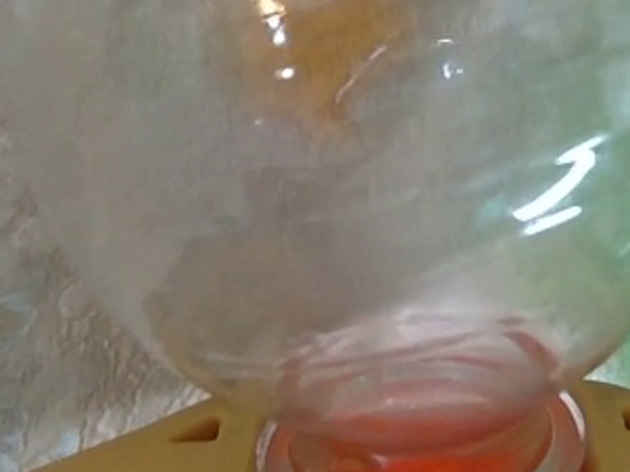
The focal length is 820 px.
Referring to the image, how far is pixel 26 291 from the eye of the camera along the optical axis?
4.07 inches

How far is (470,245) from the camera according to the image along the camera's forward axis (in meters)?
0.06

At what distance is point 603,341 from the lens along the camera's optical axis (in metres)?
0.07

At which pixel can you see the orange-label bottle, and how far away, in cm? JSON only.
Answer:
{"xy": [357, 90], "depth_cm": 5.5}

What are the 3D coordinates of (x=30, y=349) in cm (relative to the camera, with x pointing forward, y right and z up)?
(10.5, -3.4, -1.3)

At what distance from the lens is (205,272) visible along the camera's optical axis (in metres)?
0.06

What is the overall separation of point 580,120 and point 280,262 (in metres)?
0.03

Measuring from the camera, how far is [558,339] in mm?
65

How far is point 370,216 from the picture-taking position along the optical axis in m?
0.06

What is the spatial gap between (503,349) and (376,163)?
19mm

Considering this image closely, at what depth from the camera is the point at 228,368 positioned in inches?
2.65

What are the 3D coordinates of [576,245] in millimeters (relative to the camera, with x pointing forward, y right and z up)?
(62, 20, -1)

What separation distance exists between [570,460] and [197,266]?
1.49 inches

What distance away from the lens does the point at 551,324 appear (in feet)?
0.21
